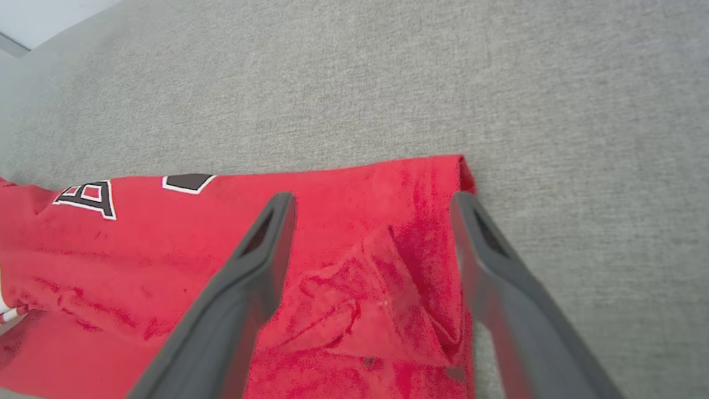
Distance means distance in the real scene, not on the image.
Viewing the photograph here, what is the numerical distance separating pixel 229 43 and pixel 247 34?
0.054ft

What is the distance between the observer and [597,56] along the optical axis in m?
0.165

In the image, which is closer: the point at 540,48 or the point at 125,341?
the point at 540,48

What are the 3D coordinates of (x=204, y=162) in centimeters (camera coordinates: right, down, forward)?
(-9.5, -2.3, 25.2)

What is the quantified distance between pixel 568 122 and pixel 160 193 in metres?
0.224

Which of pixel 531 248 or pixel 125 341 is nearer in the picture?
pixel 531 248

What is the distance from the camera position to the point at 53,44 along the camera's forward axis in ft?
1.734

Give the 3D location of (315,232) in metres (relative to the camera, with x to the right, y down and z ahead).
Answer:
(-0.018, 0.015, 0.185)

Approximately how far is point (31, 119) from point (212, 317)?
485mm

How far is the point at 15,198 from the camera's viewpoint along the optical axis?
302 mm

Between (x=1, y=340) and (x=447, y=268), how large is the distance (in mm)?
345

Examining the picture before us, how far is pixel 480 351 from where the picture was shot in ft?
0.497

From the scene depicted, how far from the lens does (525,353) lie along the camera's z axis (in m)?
0.065

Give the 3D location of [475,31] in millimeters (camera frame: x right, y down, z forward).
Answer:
(62, -87, 197)

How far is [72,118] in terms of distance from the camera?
36.7 centimetres

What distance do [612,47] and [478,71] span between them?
5.8 cm

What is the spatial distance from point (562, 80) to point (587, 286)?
8.9 centimetres

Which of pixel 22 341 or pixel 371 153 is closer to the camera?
pixel 371 153

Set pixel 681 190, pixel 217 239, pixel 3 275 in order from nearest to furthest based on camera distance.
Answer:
pixel 681 190, pixel 217 239, pixel 3 275

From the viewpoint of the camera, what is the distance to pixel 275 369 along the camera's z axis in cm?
18.0

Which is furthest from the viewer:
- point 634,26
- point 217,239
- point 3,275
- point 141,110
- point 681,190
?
point 141,110

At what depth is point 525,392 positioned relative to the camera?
62 millimetres

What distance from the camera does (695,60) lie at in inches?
5.79
